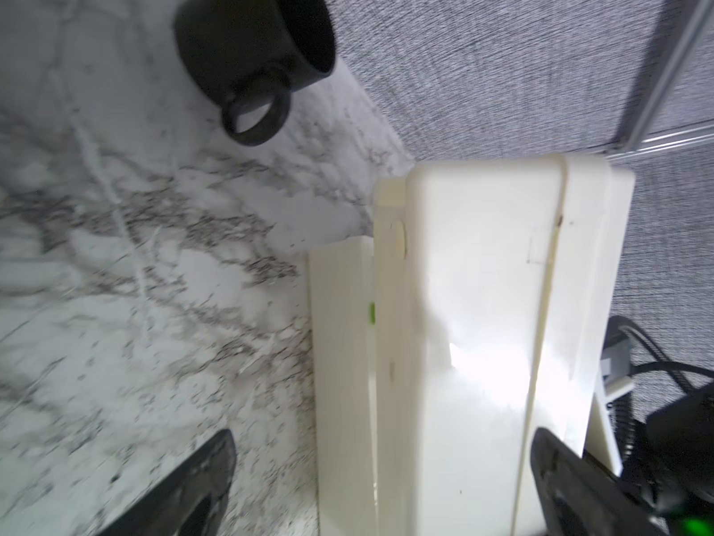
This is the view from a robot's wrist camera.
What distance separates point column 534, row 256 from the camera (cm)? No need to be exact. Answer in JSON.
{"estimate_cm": 11}
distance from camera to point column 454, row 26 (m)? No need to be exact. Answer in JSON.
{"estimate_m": 0.43}
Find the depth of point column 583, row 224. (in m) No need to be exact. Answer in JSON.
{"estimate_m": 0.11}
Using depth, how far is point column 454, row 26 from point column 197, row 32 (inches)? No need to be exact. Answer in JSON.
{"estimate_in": 15}
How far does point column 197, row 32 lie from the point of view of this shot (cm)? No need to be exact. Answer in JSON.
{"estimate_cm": 23}
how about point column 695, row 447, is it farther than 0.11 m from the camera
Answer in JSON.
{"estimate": true}
